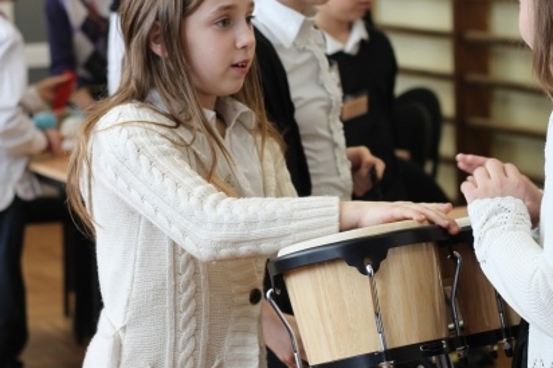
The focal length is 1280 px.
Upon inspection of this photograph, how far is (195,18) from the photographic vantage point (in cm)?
212

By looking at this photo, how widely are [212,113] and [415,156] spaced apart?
9.45ft

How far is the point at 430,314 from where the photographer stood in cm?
185

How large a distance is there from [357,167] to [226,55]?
2.63 ft

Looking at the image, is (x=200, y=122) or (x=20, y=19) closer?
(x=200, y=122)

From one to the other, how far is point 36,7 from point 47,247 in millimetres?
1745

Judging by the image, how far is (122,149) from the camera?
202cm

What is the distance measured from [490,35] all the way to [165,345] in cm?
392

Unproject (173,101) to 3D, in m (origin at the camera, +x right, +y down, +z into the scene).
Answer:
(-0.17, -0.14, 2.12)

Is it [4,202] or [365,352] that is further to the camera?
[4,202]

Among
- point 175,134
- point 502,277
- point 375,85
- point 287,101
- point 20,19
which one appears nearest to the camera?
point 502,277

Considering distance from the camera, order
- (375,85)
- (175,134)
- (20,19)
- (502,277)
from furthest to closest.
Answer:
(20,19)
(375,85)
(175,134)
(502,277)

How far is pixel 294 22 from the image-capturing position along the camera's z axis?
2.66 meters

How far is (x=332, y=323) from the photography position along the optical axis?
6.13 ft

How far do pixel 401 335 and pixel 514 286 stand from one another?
0.21 meters

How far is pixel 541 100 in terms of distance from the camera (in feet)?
18.0

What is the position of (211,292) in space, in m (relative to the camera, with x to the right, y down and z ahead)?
(-0.11, 0.18, 2.14)

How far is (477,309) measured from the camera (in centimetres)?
199

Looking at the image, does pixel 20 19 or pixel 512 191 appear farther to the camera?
pixel 20 19

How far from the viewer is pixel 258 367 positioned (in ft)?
7.17

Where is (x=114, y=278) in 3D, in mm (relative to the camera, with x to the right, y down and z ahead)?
(-266, 156, 2113)

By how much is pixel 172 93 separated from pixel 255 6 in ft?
1.99

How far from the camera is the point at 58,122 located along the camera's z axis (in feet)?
14.9
